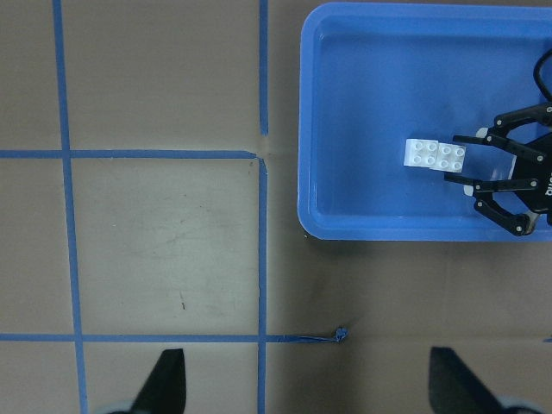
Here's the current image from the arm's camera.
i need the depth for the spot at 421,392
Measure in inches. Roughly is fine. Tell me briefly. Depth: 21 inches.
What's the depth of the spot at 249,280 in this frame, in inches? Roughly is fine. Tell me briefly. The spot at 249,280 sits about 20 inches away.
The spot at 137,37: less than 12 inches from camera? No.
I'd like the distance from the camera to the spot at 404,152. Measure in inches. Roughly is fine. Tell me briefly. It's about 19 inches away.
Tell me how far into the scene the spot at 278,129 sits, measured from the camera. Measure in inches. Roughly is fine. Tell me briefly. Its depth is about 19 inches.
